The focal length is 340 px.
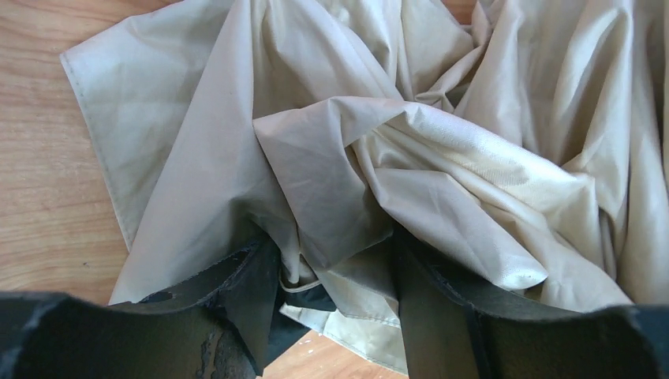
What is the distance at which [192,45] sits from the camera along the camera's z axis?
11.4 cm

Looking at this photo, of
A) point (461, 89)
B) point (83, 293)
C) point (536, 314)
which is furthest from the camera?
point (461, 89)

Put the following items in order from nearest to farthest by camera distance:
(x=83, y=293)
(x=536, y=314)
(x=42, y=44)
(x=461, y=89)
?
(x=536, y=314), (x=42, y=44), (x=83, y=293), (x=461, y=89)

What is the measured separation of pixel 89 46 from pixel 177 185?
0.157ft

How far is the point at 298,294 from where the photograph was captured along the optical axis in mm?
134

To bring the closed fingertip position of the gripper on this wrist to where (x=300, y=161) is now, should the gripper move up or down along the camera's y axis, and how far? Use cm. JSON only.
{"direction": "up", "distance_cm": 2.7}

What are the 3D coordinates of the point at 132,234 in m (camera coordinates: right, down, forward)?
(-0.076, 0.015, 0.123)

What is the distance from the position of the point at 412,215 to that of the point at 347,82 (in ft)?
0.17

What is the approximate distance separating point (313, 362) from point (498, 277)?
131 mm

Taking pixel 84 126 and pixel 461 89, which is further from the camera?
pixel 461 89

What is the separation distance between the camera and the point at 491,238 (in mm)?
100

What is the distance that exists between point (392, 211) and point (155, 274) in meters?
0.08

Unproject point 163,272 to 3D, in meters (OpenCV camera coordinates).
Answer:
(-0.056, 0.025, 0.106)

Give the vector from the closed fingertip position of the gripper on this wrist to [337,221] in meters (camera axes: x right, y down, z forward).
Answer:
(0.000, -0.008, -0.037)

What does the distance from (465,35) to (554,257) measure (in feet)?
0.36

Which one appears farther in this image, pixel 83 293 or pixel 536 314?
pixel 83 293

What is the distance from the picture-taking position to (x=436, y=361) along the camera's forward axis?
0.08 m

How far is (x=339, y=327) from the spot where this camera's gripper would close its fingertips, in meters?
0.05

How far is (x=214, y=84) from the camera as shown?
11.4cm

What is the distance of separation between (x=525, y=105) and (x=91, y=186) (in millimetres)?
172

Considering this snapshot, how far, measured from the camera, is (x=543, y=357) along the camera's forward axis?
0.05m

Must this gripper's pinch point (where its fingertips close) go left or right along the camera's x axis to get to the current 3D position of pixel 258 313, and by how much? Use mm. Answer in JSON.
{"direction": "left", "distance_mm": 24}

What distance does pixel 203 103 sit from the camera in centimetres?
11.3

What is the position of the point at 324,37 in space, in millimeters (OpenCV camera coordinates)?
(-6, -56, 121)

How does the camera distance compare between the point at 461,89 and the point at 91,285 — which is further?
the point at 461,89

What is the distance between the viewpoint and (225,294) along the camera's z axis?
78 millimetres

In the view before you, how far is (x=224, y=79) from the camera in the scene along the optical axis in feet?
0.37
